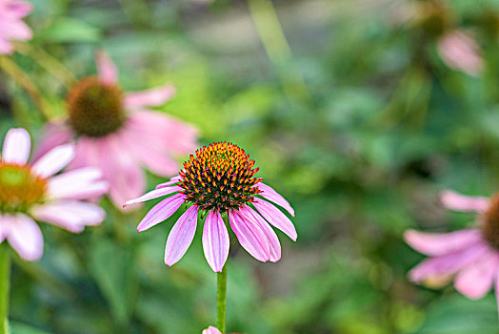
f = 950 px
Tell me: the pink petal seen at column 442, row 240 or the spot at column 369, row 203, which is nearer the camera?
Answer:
The pink petal seen at column 442, row 240.
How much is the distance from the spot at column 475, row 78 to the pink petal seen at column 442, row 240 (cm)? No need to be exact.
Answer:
19 cm.
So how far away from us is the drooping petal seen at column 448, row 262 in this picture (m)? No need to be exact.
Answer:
0.44 m.
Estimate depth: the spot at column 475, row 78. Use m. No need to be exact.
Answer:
0.61 m.
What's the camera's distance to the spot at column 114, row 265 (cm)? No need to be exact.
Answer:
44 cm.
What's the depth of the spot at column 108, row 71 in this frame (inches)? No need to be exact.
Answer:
19 in.
